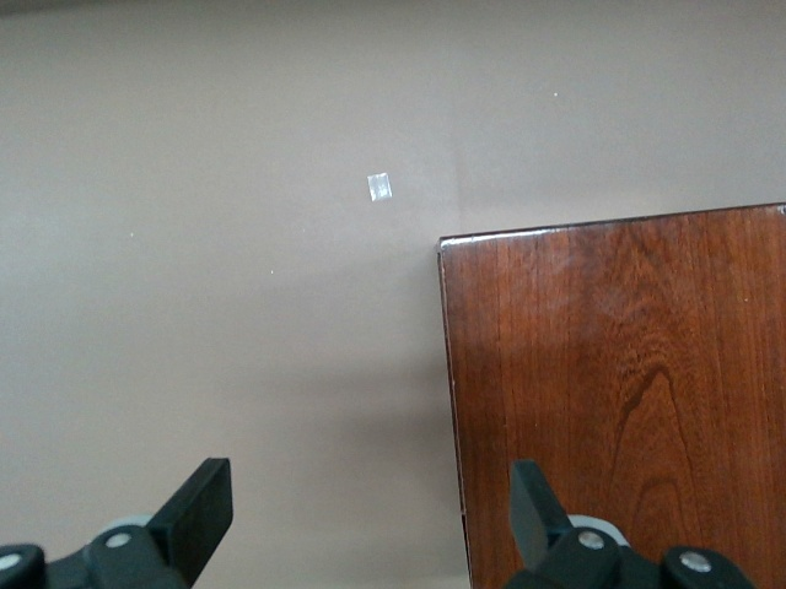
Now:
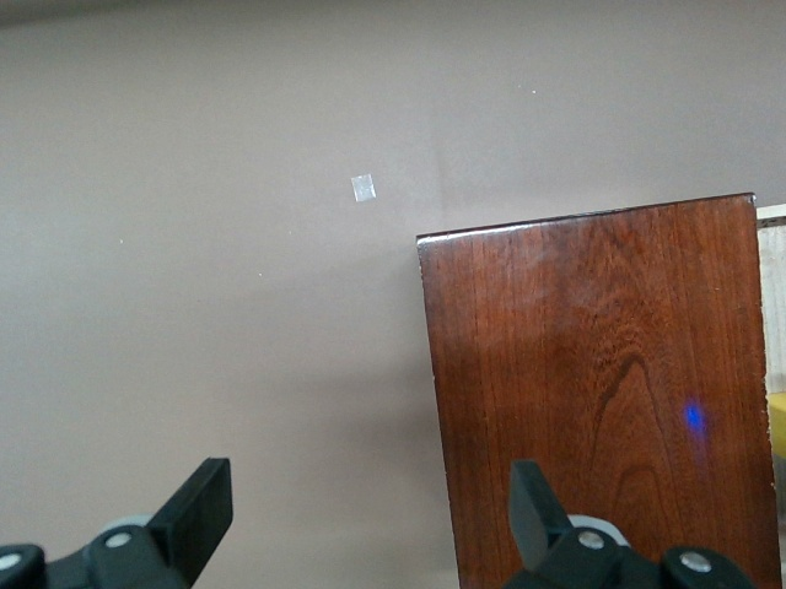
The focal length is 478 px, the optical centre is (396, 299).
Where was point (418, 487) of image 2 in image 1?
[426, 492]
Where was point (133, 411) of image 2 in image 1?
[138, 407]
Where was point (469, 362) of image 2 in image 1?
[491, 368]
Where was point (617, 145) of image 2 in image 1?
[638, 151]
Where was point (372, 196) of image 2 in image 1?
[388, 196]
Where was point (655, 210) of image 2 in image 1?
[685, 218]
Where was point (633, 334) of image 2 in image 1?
[658, 344]
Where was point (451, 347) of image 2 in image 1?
[472, 353]
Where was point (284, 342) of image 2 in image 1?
[294, 341]
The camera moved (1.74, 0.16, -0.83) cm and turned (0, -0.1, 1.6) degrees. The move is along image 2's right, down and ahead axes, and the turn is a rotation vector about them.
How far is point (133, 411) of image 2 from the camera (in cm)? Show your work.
Match in image 1: (138, 407)
Lens distortion: small
Without the rotation = (138, 407) rotated by (0, 0.1, -1.6) degrees = (142, 414)
Parallax in x = 142 - 133 = 9 px, too small to triangulate
Depth by eye: about 61.2 cm
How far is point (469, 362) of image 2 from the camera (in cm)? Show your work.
Match in image 1: (491, 368)
Lens distortion: small
Without the rotation = (491, 368) rotated by (0, 0.1, -1.6) degrees = (494, 365)
Parallax in x = 494 - 469 = 25 px
Pixels from centre = 494 - 396 = 98 px
Depth = (focal length * move right - pixels from centre * move ahead) / parallax = (478 * 1.74 - 98 * (-0.83)) / 25 = (831.72 - (-81.34)) / 25 = 913.06 / 25 = 36.5 cm
